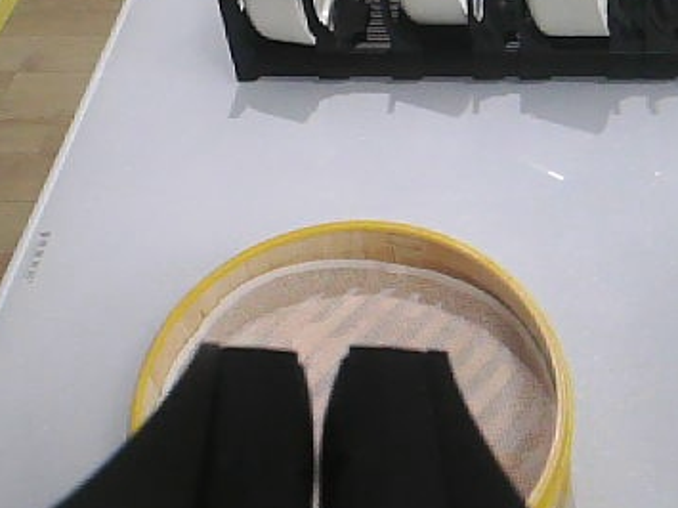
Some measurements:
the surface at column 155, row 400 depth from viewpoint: 50.8 cm
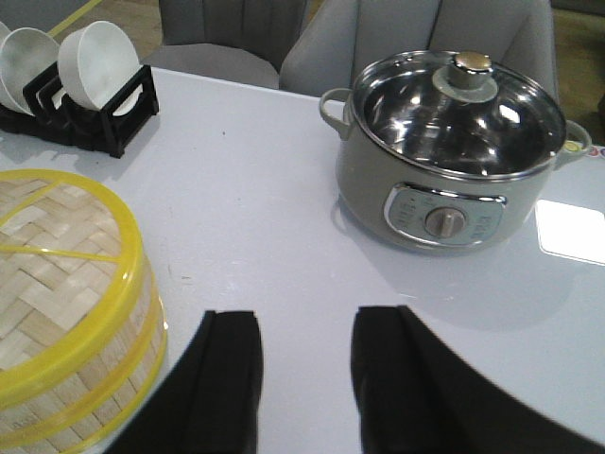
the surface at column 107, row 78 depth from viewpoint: 64.9 cm
